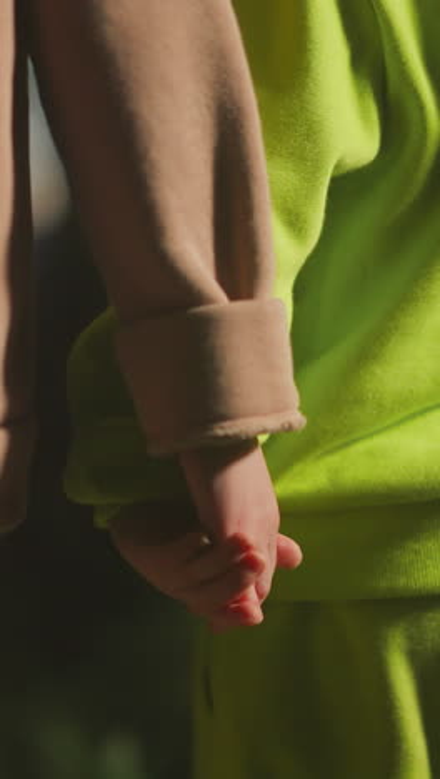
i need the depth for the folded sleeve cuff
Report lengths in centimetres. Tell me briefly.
I'd estimate 149 cm.
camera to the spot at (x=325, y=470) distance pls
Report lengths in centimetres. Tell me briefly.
Around 172 cm.
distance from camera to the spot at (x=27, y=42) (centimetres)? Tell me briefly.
150 cm.
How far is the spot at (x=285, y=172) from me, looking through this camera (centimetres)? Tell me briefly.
161 cm from the camera.
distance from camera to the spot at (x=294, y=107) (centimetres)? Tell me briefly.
That's 160 cm.
